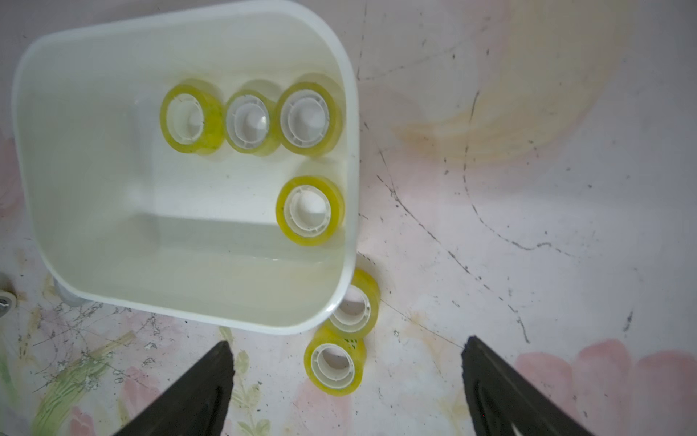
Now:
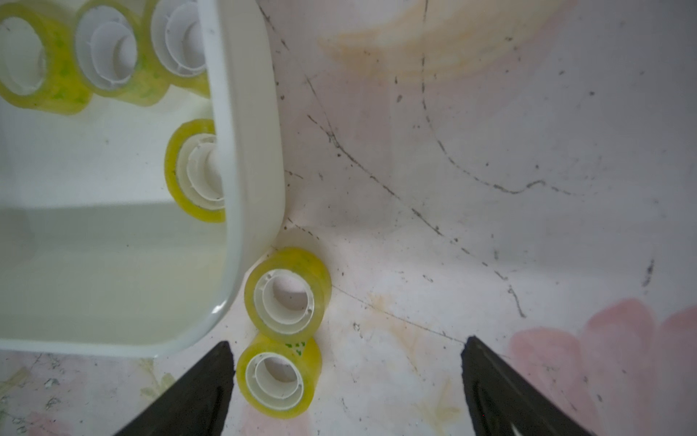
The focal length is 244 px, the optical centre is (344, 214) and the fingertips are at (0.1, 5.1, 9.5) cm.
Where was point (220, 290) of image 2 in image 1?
[333, 299]
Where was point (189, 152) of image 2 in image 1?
[293, 195]
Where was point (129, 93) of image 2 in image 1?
[257, 152]
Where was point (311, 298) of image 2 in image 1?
[368, 307]
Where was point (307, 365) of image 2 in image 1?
[359, 357]
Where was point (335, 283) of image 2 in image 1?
[383, 298]
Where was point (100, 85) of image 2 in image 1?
[238, 144]
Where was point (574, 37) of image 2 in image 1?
[580, 146]
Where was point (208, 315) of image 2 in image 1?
[321, 312]
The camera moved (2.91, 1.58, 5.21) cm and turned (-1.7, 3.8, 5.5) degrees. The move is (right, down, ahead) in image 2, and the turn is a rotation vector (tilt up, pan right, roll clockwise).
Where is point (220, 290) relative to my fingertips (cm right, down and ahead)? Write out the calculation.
Same point in image 1: (333, 299)
Lens distortion: small
Without the rotation = (333, 299) rotated by (1.7, -3.8, -5.5) degrees = (325, 293)
Shift in x = 325 - 220 = 105 px
Pixels from centre = 325 - 344 = -19 px
Depth = (focal length * move right - pixels from centre * move ahead) / shift = (244 * 2.91 - (-19) * 5.21) / 105 = (710.04 - (-98.99)) / 105 = 809.03 / 105 = 7.7 cm
Right of the camera = (x - centre x) * depth / focal length = (220 - 344) * 7.7 / 244 = -3.9 cm
Down from the camera = (y - centre y) * depth / focal length = (290 - 214) * 7.7 / 244 = 2.4 cm
Offset = (right, down, depth) - fingertips = (-3.9, 2.4, 7.7) - (0.1, 5.1, 9.5) = (-4.0, -2.7, -1.8) cm
If I closed now, would that point be between the fingertips? no
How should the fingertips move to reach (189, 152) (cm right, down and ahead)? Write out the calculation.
Same point in image 1: (293, 195)
Lens distortion: small
Without the rotation = (293, 195) rotated by (1.7, -3.8, -5.5) degrees = (274, 193)
Shift in x = 274 - 189 = 85 px
Pixels from centre = 274 - 344 = -70 px
Depth = (focal length * move right - pixels from centre * move ahead) / shift = (244 * 2.91 - (-70) * 5.21) / 85 = (710.04 - (-364.7)) / 85 = 1074.74 / 85 = 12.6 cm
Right of the camera: about -8.0 cm
Down from the camera: about -3.0 cm
Offset = (right, down, depth) - fingertips = (-8.0, -3.0, 12.6) - (0.1, 5.1, 9.5) = (-8.1, -8.1, 3.1) cm
If I closed now, would that point be between the fingertips? no
